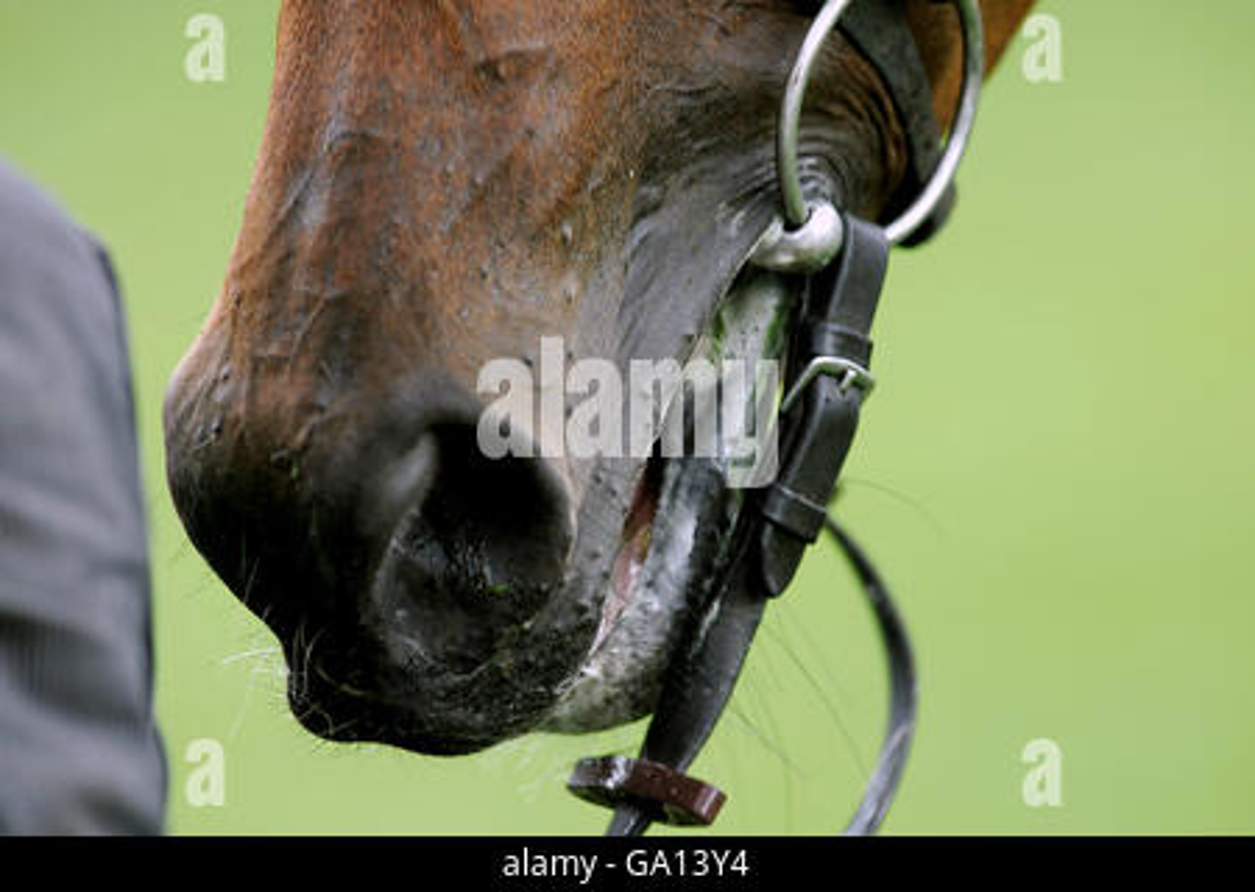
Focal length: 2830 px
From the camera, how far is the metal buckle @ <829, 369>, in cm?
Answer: It's about 87.1cm away.
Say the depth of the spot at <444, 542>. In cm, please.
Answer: Close to 75.3cm.
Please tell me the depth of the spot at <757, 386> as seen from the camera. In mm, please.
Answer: Estimated at 865mm.
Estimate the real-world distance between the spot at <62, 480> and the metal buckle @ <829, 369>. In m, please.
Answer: Just about 0.331m.
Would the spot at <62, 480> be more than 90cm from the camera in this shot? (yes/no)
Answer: no
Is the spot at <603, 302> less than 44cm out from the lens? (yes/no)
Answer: no
